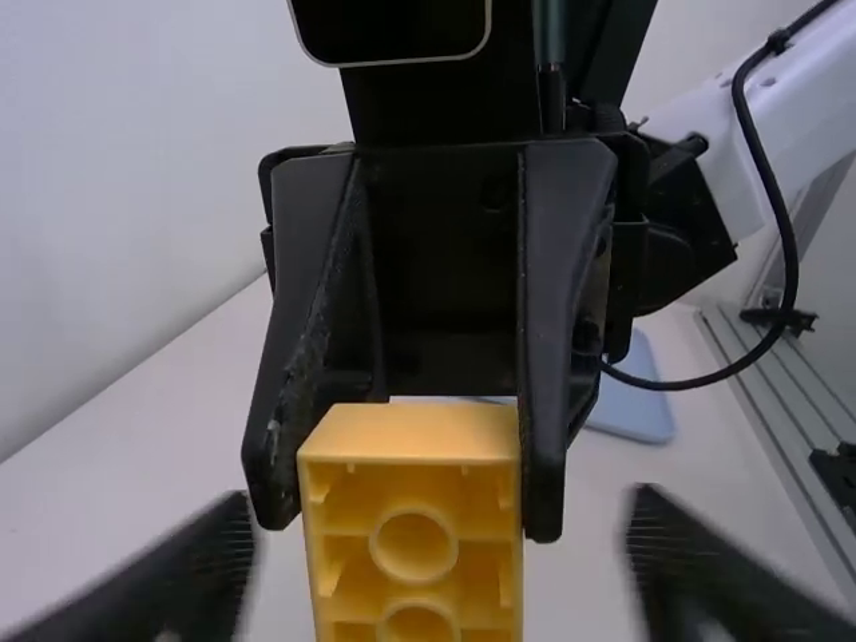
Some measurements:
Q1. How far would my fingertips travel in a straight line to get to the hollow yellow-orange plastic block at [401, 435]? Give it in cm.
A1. I estimate 2.6 cm.

